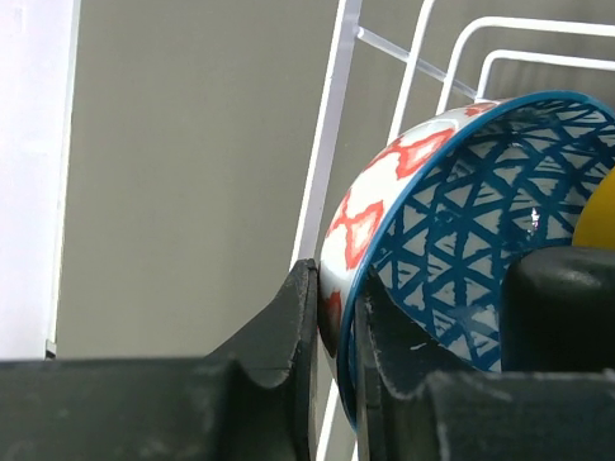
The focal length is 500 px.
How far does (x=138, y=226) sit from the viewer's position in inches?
15.18

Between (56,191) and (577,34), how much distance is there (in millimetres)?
479

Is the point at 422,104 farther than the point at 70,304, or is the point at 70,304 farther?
the point at 70,304

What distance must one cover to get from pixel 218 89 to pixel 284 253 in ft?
0.394

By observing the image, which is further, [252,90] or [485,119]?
[252,90]

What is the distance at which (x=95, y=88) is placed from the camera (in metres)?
0.408

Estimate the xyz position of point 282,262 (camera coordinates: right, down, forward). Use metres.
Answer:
(-0.015, 0.020, 0.308)

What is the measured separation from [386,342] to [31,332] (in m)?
0.548

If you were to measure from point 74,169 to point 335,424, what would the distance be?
1.006ft

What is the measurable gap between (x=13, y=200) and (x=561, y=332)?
0.524 m

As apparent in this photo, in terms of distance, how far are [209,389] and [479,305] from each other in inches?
6.04

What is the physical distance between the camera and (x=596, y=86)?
0.667ft

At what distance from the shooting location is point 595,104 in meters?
0.131

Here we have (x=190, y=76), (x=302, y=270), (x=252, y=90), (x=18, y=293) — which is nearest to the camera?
(x=302, y=270)

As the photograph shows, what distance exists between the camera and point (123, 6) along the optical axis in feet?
1.255

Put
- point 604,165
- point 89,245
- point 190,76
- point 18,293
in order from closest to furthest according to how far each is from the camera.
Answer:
point 604,165 → point 190,76 → point 89,245 → point 18,293

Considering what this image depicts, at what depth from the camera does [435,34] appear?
0.796ft

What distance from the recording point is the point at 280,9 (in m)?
0.297

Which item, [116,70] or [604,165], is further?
[116,70]

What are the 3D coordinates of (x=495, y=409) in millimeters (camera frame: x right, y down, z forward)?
(12, 12, 32)

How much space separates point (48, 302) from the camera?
537mm

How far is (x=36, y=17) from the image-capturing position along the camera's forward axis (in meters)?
0.468

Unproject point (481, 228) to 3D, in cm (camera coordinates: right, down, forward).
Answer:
(6.1, -0.1, 17.0)
